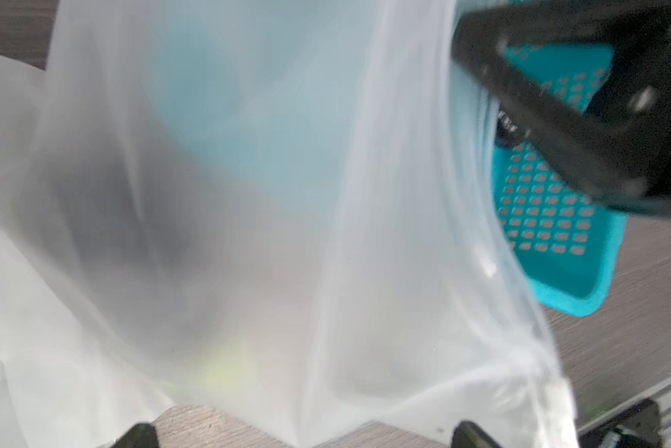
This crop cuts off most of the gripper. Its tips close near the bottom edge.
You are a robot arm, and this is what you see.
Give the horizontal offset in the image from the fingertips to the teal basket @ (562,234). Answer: Right 22.9 cm.
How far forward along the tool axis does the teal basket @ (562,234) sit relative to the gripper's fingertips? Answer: Around 21.0 cm.
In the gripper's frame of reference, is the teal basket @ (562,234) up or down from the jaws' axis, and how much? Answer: Down 3.9 cm.
